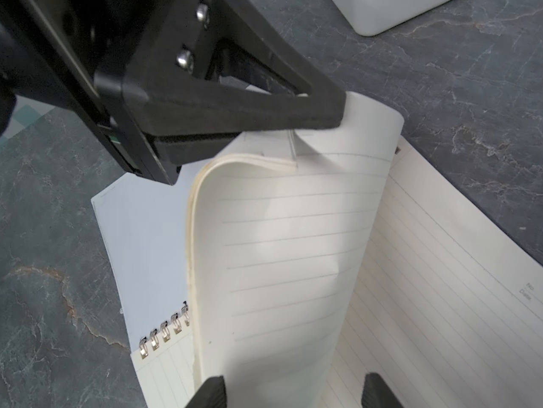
**Direction check: does moving the page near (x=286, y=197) to the notebook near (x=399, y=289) mean going left or right in the image?**
right

**Depth from the camera, the notebook as reference: is the page closer or farther?**
closer

**As seen in the frame, should the notebook be carried up or down to reach the page?**
up

